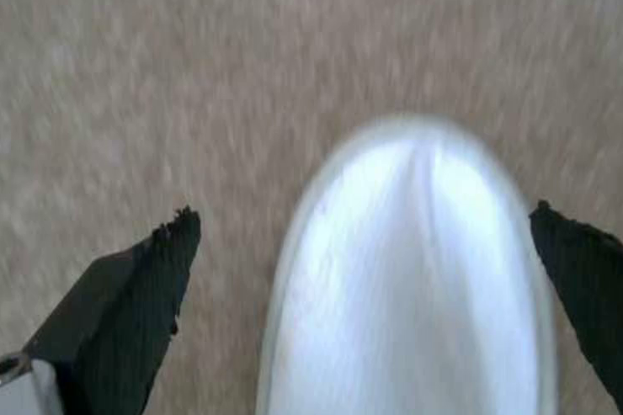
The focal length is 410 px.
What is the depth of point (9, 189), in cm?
20.9
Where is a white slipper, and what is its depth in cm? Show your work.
Location: (408, 380)
Edges: (271, 304), (551, 304)
Apparent size = 551 − 271 = 280 px
True size ≈ 11.4 cm
Distance from the camera = focal length × true size ÷ apparent size = 410 × 11.4 ÷ 280 = 16.7 cm
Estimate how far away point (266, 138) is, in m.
0.197
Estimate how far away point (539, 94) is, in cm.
18.2
